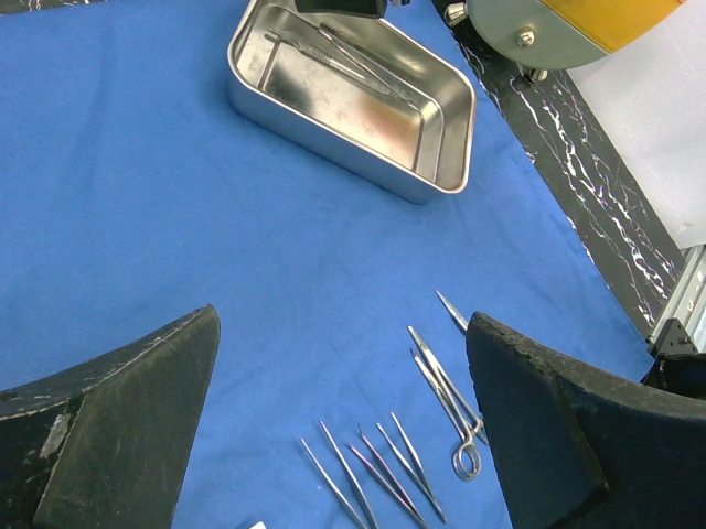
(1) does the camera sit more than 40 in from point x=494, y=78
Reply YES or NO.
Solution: NO
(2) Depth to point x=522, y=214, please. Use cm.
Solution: 50.8 cm
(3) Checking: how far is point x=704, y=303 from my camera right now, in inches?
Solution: 26.8 in
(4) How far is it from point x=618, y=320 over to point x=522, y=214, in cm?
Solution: 19.1 cm
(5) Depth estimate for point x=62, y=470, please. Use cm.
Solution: 6.9 cm
